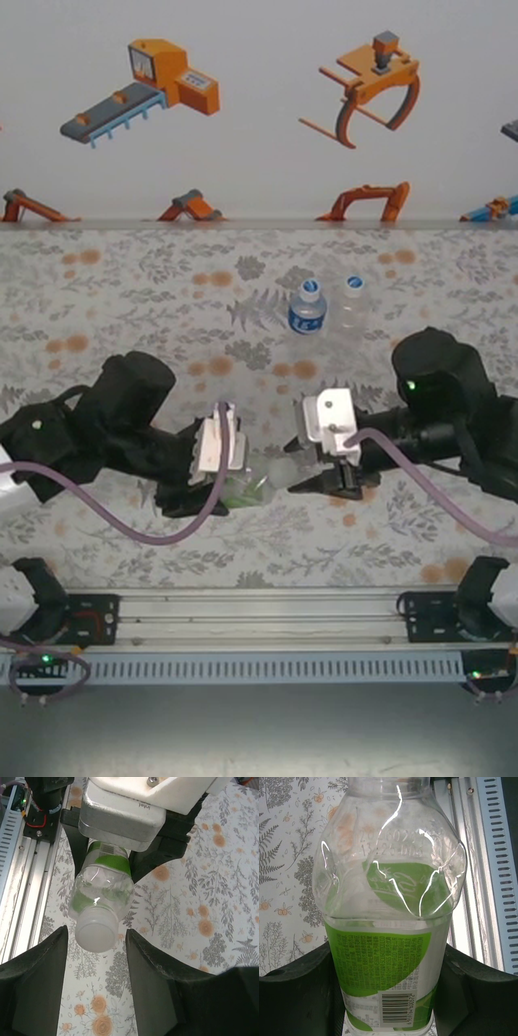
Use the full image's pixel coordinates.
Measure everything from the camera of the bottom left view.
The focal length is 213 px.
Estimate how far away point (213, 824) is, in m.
0.60
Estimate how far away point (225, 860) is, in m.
0.58
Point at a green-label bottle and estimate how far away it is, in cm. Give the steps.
Pixel: (100, 885)
Endpoints: (73, 887), (129, 908)
Size in pixels = sqrt((129 - 73)**2 + (908 - 887)**2) = 60 px
Real size ~ 5.4 cm
Distance = focal length * real size / size in pixels = 213 * 5.4 / 60 = 19.2 cm
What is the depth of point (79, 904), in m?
0.18
